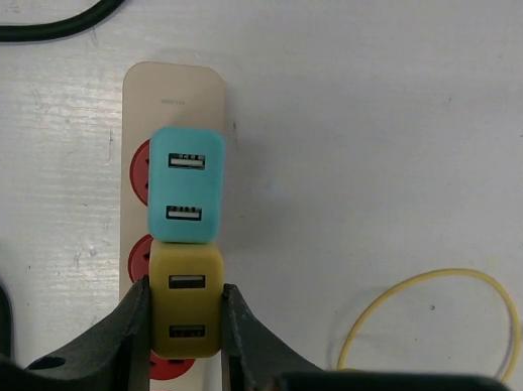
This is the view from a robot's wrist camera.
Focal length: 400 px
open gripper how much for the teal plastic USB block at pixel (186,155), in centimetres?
Somewhere near 2.5 cm.
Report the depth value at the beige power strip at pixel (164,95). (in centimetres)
It's 17.2 cm away.
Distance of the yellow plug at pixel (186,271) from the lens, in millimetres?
Looks like 133 mm.
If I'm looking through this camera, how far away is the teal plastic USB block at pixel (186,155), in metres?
The depth is 0.136 m.
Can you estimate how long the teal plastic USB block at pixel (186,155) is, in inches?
My estimate is 1.6 in.
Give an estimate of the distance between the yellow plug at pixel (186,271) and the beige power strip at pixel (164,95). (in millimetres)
It comes to 85 mm.
